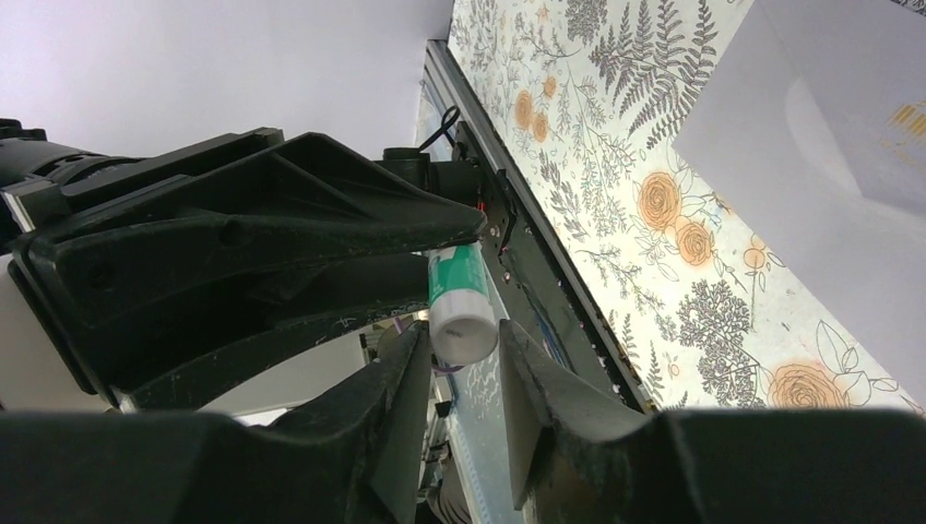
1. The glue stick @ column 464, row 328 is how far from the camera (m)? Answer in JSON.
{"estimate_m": 0.134}
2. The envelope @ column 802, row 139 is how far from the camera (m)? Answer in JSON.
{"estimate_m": 0.224}
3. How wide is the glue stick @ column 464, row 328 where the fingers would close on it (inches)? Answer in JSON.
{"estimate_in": 0.7}
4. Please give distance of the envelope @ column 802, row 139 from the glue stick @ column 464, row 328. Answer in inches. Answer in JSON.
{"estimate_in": 7.9}
